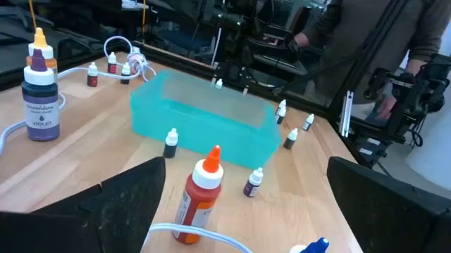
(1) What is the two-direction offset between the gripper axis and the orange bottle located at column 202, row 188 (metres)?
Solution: Move the gripper 0.03 metres to the left and 0.07 metres down.
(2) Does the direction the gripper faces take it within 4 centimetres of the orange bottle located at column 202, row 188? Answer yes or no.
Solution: No.
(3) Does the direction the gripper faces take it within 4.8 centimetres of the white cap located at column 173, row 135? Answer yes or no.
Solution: No.
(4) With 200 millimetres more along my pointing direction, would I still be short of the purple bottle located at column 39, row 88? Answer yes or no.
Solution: No.
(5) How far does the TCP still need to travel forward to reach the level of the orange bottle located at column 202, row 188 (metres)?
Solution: 0.08 metres from the fingertips.
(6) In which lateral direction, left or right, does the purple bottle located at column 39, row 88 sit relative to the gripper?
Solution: That's left.
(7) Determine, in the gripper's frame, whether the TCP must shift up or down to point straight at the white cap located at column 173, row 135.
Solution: To aim directly at the white cap located at column 173, row 135, the end effector must shift, in its own frame, down.
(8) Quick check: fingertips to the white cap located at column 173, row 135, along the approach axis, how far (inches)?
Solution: 9 inches more.
